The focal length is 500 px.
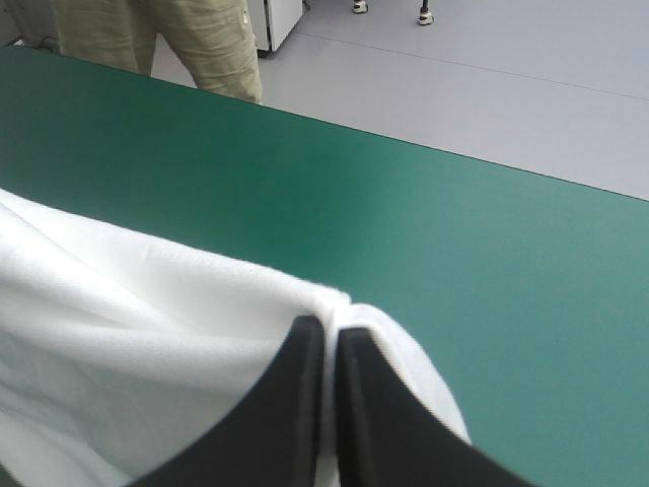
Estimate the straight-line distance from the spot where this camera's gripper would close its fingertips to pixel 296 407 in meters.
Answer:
0.044

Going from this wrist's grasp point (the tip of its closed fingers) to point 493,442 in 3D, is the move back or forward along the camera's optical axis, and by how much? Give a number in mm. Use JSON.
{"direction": "forward", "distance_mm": 306}

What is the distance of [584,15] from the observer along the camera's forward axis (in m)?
2.738

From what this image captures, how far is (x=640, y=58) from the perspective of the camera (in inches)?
95.20

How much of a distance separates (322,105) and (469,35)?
3.179 ft

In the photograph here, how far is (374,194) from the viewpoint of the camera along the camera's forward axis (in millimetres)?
639

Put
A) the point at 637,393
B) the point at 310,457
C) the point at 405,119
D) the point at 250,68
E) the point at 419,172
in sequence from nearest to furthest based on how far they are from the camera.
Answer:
the point at 310,457
the point at 637,393
the point at 419,172
the point at 250,68
the point at 405,119

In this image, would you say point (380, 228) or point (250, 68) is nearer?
point (380, 228)

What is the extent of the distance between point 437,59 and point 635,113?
887mm

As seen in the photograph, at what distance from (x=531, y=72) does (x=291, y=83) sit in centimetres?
112.1

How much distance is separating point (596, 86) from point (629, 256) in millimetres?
2009

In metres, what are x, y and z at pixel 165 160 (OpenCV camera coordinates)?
(-0.214, -0.081, 0.684)

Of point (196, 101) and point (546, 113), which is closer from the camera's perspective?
point (196, 101)

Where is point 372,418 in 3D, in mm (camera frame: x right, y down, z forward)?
(7, 30, 77)

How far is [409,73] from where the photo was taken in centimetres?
236.6

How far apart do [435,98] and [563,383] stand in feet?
6.248

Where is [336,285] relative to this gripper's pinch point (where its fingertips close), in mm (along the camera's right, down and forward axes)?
(12, 39, 417)

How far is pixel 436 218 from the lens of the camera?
60.9cm

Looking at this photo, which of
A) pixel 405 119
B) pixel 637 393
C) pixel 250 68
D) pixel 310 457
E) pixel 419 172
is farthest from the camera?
pixel 405 119

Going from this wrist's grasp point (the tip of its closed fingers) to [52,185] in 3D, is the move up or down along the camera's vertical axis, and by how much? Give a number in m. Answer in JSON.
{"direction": "up", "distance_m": 0.077}

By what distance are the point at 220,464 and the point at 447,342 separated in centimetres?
45.9

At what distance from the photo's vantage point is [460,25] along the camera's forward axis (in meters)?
2.676

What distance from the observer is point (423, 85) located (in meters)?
2.291

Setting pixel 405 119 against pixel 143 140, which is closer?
pixel 143 140

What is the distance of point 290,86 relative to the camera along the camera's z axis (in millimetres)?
2291

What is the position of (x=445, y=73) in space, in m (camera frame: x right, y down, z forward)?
(0.572, -0.686, 2.356)

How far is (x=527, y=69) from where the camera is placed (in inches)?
93.30
